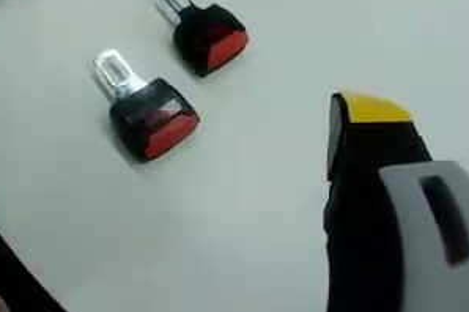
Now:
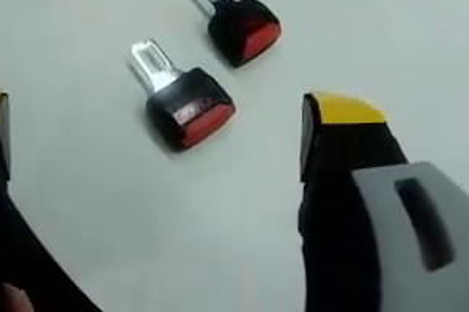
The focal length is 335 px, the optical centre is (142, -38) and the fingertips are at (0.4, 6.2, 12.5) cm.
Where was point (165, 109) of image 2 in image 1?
[128, 119]
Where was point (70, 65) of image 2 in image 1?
[36, 76]
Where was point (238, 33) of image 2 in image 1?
[203, 42]
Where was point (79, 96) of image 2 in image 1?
[45, 107]
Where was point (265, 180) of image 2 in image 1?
[233, 188]
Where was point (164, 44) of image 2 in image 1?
[128, 55]
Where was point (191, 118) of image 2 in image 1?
[154, 129]
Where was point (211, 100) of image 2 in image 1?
[173, 110]
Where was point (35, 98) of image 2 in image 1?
[6, 108]
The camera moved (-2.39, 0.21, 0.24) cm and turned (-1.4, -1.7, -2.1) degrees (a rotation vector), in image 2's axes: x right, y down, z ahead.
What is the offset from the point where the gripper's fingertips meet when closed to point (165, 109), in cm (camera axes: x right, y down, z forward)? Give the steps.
Same point in image 1: (128, 119)
Lens distortion: too large to triangulate
Estimated depth ≈ 21.2 cm
Right of the camera ≈ 1.6 cm
Down from the camera ≈ 10.0 cm
From the fingertips = (right, down, depth) − fingertips = (1.6, 10.0, 21.2) − (0.4, 6.2, 12.5) = (1.2, 3.8, 8.7) cm
Between the fingers? no
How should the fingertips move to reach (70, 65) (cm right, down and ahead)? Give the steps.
Same point in image 1: (36, 76)
Lens distortion: too large to triangulate
Estimated depth ≈ 25.0 cm
Right of the camera ≈ -5.7 cm
Down from the camera ≈ 8.1 cm
From the fingertips = (right, down, depth) − fingertips = (-5.7, 8.1, 25.0) − (0.4, 6.2, 12.5) = (-6.1, 1.9, 12.5) cm
Between the fingers? no
